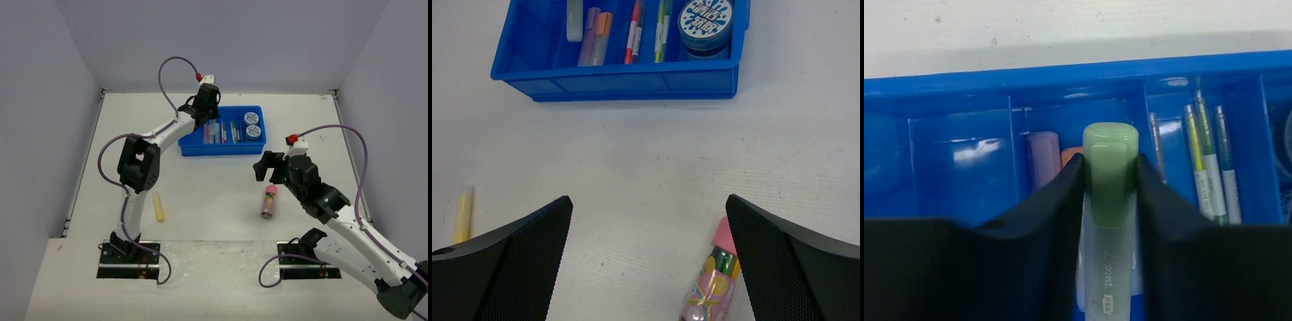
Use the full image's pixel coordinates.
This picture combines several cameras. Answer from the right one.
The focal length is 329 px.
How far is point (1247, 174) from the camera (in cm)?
24.6
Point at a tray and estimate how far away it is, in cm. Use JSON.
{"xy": [953, 91], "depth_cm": 16.5}
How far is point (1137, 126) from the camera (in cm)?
23.4
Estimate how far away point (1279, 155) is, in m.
0.233
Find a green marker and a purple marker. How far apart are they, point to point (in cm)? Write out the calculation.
Green marker: pixel (1110, 203), depth ≈ 14.1 cm
Purple marker: pixel (1044, 158), depth ≈ 22.7 cm
Gap in the image plane ≈ 5.1 cm
Depth gap = 22.7 − 14.1 = 8.6 cm
Straight-line distance = √(gap in the image plane² + depth gap²) = √(5.1² + 8.6²) = 10.0 cm
